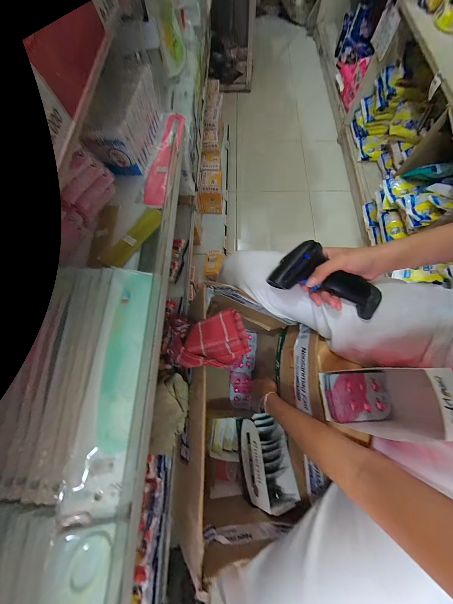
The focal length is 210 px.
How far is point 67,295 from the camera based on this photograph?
27.8 cm

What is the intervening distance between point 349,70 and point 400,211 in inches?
48.41

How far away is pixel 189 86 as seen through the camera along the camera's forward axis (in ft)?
1.727

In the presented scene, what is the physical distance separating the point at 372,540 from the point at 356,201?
52.03 inches

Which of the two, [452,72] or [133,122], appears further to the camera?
[452,72]

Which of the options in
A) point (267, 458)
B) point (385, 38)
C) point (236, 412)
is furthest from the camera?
point (385, 38)

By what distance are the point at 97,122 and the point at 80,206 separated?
123 millimetres

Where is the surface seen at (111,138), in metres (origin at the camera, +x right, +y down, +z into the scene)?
(-0.174, -0.247, 0.321)

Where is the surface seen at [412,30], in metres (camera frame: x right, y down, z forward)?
(0.755, -1.099, 0.858)

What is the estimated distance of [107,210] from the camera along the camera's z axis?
13.67 inches

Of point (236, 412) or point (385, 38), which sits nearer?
point (236, 412)

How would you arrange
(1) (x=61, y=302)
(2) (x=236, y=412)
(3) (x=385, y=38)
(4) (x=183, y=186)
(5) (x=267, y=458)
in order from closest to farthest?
(1) (x=61, y=302), (5) (x=267, y=458), (4) (x=183, y=186), (2) (x=236, y=412), (3) (x=385, y=38)

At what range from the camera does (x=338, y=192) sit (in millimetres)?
1184

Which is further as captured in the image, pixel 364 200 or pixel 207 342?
pixel 364 200

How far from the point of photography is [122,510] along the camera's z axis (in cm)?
21.3

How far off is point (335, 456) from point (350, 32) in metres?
2.526

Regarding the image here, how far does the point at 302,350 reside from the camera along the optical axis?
481 mm

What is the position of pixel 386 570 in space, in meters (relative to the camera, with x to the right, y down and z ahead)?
(0.187, 0.314, 0.248)

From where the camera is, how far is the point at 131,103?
332mm

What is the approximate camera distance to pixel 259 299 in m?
0.400

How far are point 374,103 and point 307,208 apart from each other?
1.858 feet

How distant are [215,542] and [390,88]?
1.756 meters

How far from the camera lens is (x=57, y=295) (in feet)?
0.913
